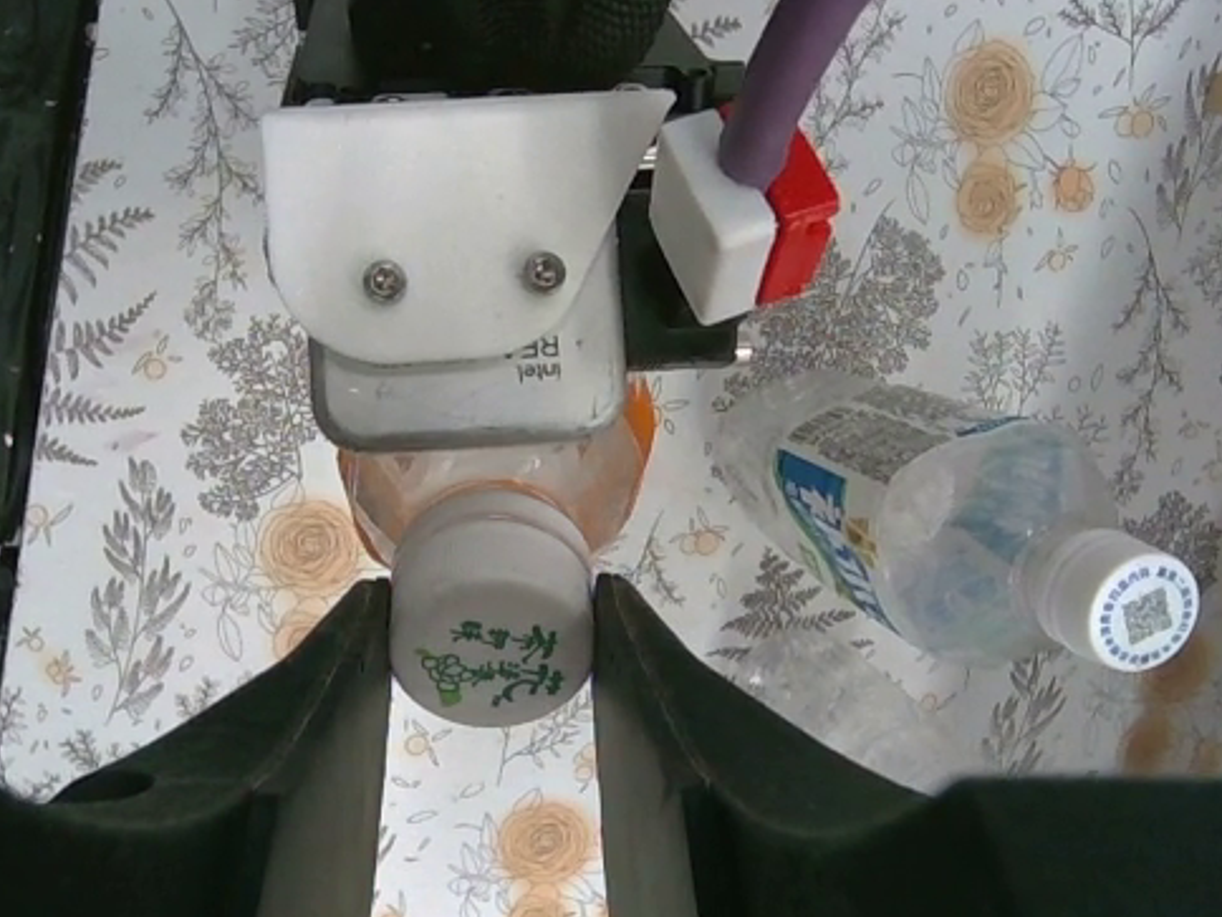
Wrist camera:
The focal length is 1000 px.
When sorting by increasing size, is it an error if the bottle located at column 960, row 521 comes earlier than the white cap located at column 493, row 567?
yes
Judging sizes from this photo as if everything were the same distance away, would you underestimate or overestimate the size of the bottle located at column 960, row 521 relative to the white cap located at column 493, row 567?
underestimate
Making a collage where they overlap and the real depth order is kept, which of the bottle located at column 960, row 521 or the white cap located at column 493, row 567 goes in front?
the white cap
